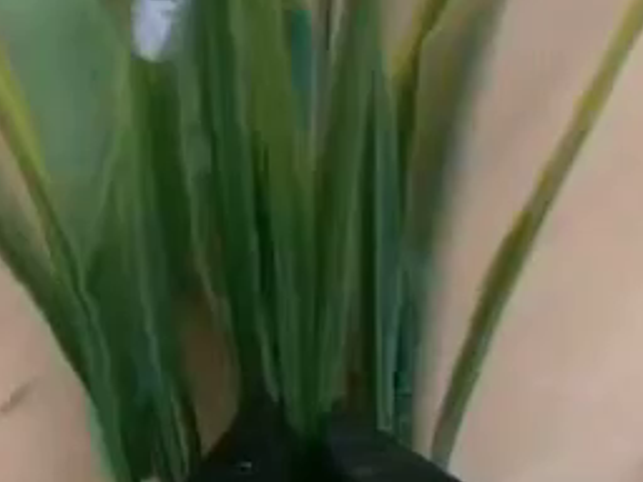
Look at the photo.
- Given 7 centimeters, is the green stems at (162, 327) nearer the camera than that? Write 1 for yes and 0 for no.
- 0
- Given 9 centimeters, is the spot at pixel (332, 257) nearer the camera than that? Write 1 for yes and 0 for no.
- 0
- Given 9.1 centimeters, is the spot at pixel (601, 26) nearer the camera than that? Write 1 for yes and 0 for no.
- 0
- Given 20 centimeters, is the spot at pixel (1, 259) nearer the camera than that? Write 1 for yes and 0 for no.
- 1
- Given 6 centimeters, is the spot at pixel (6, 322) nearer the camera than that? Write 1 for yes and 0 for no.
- 0
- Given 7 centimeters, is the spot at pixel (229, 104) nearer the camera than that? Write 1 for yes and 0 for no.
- 0
